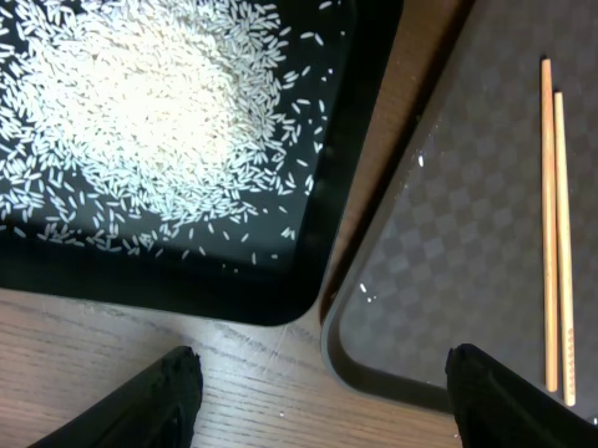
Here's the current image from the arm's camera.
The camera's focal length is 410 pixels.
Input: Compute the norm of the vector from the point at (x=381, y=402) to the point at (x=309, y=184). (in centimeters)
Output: 16.8 cm
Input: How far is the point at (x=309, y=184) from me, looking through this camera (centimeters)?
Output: 23.1 cm
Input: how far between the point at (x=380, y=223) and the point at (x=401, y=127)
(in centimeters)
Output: 5.7 cm
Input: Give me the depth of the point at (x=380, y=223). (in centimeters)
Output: 24.1 cm
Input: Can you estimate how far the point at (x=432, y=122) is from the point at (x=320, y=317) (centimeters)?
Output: 13.8 cm
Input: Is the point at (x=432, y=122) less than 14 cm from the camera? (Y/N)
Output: N
